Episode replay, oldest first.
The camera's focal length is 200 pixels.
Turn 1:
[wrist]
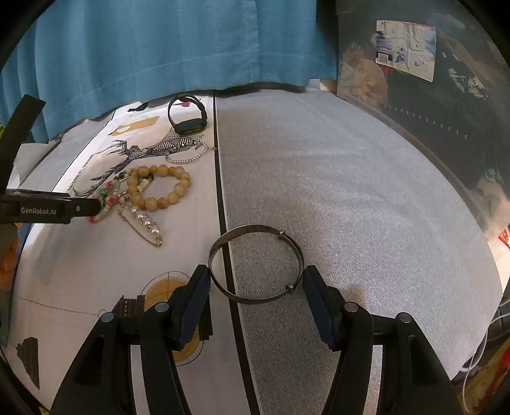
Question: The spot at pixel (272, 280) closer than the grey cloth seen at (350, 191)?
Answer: yes

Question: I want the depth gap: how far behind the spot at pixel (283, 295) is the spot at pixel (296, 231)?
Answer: approximately 0.034 meters

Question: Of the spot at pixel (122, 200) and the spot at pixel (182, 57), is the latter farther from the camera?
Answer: yes

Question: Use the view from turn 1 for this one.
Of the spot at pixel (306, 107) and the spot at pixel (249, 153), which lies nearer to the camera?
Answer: the spot at pixel (249, 153)

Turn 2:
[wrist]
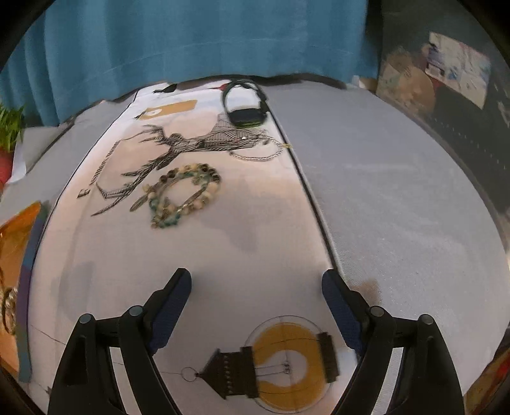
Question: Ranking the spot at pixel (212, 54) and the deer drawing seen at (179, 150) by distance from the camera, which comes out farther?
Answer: the spot at pixel (212, 54)

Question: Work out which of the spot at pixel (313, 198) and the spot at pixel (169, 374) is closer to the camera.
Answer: the spot at pixel (169, 374)

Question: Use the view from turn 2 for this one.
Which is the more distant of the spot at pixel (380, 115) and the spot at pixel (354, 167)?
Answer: the spot at pixel (380, 115)

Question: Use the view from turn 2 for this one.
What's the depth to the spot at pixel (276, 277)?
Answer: approximately 0.122 meters

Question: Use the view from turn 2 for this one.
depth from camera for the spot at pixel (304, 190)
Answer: approximately 0.169 meters

